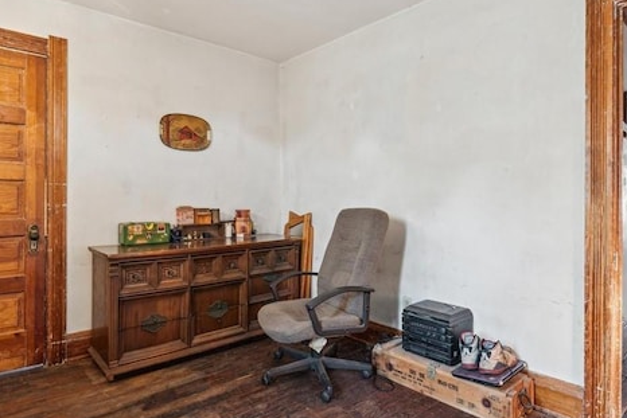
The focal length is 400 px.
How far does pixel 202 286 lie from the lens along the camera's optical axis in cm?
292

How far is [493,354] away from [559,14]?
1.90 meters

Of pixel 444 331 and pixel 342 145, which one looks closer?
pixel 444 331

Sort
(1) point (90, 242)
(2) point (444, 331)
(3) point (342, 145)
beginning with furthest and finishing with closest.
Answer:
(3) point (342, 145), (1) point (90, 242), (2) point (444, 331)

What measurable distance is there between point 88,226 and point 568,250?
3.10m

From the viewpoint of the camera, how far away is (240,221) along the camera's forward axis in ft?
11.8

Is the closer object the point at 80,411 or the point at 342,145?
the point at 80,411

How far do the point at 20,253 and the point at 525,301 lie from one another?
3.24 meters

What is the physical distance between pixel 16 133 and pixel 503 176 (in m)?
3.17

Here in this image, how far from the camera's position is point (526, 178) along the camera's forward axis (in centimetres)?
237

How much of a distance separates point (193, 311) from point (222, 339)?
13.0 inches

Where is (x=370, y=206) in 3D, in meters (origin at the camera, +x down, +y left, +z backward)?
(-0.02, -0.45, -3.23)

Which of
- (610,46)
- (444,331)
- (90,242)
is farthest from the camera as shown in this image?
(90,242)

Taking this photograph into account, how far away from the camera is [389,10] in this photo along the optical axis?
2.97 metres

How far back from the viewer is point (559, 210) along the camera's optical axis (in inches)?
88.8

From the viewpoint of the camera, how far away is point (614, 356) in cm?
208

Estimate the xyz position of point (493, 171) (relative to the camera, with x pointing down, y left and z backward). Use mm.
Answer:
(-232, -1096, -2515)

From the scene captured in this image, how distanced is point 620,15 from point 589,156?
2.34 feet

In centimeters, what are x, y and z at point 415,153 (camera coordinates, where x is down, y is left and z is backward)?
(-40, -73, -292)

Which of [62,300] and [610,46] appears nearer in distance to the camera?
[610,46]

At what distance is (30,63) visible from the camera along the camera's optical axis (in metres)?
2.61

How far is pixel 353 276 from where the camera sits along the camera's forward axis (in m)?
2.62

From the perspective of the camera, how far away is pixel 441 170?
277 cm
